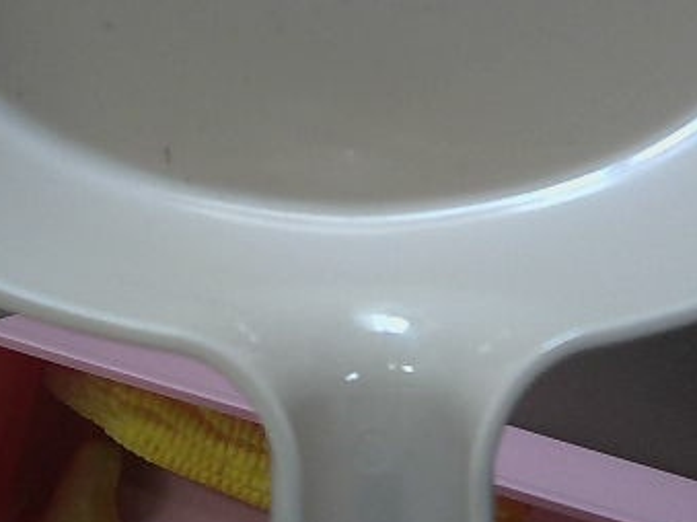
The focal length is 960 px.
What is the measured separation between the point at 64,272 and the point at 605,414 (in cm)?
29.4

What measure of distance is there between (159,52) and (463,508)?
0.102m

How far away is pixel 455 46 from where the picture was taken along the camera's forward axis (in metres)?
0.179

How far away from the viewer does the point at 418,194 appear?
178mm

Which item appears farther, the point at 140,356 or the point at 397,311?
the point at 140,356

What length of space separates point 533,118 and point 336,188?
3.9 cm

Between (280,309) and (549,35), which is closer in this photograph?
(280,309)

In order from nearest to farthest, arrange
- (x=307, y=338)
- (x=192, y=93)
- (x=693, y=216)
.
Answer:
(x=307, y=338), (x=693, y=216), (x=192, y=93)

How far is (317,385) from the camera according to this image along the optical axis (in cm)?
12.6

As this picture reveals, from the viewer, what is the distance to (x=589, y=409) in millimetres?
389

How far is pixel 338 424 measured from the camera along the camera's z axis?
0.406 ft

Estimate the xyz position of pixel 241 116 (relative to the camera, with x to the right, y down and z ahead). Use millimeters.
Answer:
(-20, -27, 178)

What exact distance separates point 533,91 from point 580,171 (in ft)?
0.057

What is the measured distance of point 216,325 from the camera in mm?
133

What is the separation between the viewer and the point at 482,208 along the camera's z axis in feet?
0.572

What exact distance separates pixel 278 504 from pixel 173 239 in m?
0.055

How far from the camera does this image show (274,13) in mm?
178

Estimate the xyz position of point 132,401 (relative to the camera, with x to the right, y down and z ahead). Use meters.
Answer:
(-0.079, 0.051, 0.349)

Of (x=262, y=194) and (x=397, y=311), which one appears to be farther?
(x=262, y=194)

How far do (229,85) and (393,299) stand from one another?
6.0 centimetres

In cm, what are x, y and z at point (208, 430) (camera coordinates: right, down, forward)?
(-5.0, 6.1, 34.3)

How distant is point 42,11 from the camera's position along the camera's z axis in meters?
0.175

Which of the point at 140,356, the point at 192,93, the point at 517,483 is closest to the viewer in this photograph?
the point at 192,93
